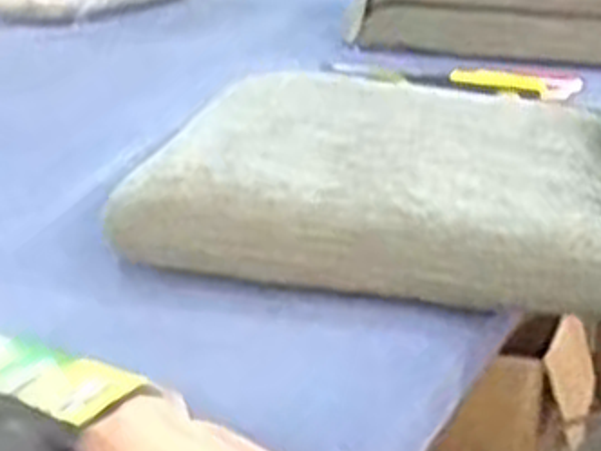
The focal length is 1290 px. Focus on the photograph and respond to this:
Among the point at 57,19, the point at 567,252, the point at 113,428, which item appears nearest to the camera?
the point at 113,428

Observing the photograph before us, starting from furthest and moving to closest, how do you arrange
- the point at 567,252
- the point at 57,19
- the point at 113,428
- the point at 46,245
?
1. the point at 57,19
2. the point at 46,245
3. the point at 567,252
4. the point at 113,428

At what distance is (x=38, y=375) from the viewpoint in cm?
69.0

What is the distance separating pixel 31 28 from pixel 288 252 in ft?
3.83

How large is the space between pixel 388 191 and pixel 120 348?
0.22 metres

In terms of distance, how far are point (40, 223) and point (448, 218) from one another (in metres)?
0.34

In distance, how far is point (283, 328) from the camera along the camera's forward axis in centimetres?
83.4

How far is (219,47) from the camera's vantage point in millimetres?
1912

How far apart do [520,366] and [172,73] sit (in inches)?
31.32

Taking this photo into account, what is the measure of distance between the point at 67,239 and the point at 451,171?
294 millimetres

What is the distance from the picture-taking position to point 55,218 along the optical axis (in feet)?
3.38

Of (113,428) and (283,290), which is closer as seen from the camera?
(113,428)

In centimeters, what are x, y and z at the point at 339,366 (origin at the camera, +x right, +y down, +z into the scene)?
(2.4, 8.8, 79.6)

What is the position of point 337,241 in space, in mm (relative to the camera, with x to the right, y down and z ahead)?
(25, 11, 865)

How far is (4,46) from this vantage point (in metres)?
1.90

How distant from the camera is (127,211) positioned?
88.8 centimetres

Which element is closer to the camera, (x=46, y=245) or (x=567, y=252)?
(x=567, y=252)

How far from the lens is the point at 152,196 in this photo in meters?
0.88

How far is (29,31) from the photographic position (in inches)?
75.56

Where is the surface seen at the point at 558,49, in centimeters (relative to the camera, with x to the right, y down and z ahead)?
(38.1, -25.8, 190.5)

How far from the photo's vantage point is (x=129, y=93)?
6.043 feet

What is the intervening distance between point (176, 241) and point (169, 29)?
1.14 meters
